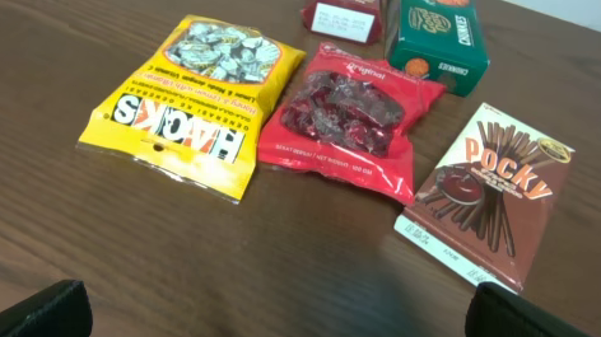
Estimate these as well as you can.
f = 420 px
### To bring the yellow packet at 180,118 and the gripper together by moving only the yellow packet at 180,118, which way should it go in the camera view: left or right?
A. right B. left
A

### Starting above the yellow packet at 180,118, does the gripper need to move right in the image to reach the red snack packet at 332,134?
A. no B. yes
B

